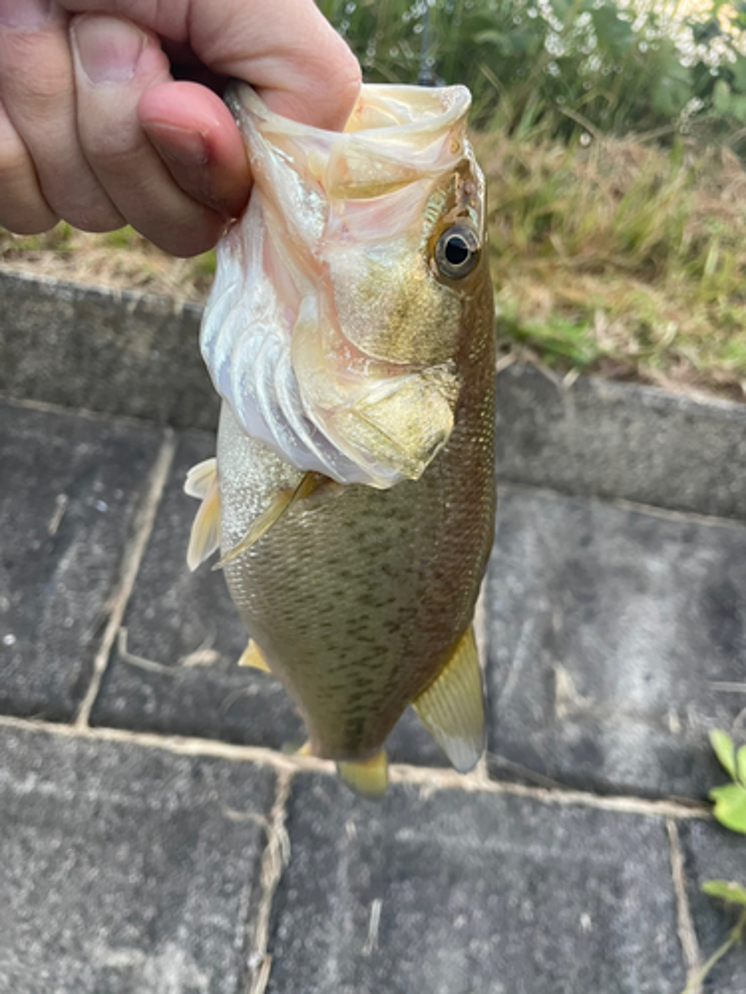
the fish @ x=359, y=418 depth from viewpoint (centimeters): 21
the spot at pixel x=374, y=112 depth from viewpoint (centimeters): 20
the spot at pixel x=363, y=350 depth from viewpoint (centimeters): 21
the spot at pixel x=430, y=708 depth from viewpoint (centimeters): 27
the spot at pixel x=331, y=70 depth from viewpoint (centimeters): 19
